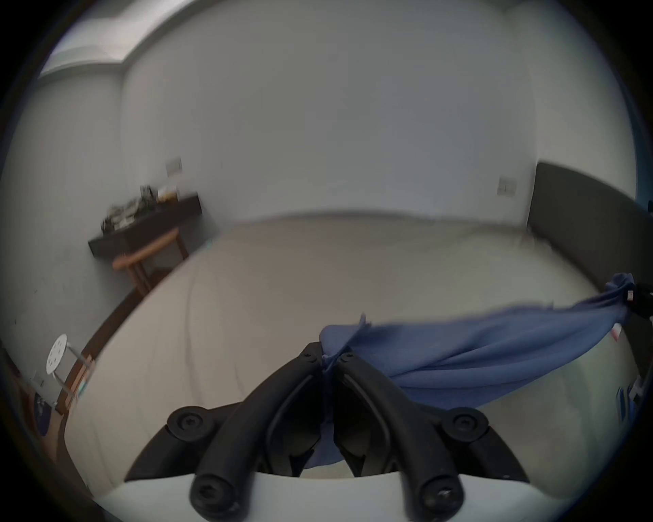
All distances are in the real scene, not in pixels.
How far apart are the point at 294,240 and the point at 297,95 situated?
761mm

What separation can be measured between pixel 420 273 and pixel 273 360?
0.483 metres

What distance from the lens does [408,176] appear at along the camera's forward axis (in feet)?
2.907

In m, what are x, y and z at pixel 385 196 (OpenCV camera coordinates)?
(0.309, -0.346, 0.962)

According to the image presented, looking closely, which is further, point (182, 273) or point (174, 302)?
point (182, 273)

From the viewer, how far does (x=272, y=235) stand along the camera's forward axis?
907mm

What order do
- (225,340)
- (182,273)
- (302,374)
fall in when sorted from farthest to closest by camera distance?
(182,273) → (225,340) → (302,374)

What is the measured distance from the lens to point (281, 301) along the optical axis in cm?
49.3

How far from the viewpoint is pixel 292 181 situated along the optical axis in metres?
0.983

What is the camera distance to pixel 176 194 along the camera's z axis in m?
0.928

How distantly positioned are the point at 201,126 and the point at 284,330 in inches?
49.99

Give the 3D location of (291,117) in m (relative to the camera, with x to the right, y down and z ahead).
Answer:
(-0.183, -0.744, 0.801)

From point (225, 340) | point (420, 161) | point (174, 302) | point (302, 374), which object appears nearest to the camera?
point (302, 374)

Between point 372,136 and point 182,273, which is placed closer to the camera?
point 182,273

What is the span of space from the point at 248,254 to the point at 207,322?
37.5 cm

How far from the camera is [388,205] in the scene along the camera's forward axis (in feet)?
3.229

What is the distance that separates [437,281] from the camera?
52.1 centimetres

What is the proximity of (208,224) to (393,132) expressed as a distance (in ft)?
4.201

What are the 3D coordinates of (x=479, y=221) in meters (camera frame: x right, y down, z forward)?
(0.935, -0.246, 0.928)

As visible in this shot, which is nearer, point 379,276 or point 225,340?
point 225,340

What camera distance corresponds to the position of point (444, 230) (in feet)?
2.823

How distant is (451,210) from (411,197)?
0.264 metres

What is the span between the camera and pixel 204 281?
59.5cm
